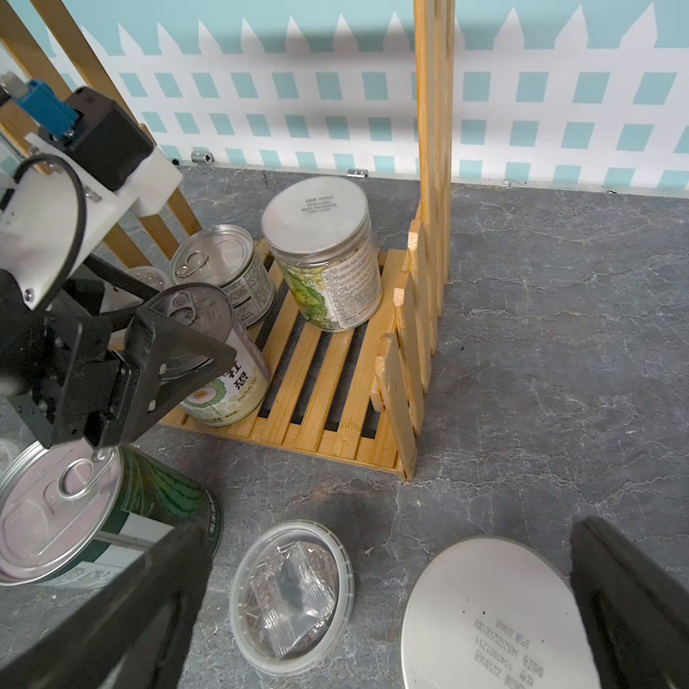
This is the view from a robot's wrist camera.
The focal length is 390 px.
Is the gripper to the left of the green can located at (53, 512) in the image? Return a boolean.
False
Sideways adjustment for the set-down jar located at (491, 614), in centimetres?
Right: 4.6cm.
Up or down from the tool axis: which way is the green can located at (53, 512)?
Down.
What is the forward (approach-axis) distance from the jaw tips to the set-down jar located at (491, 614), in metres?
0.041m.
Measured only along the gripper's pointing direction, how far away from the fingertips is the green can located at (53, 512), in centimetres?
7.9cm.
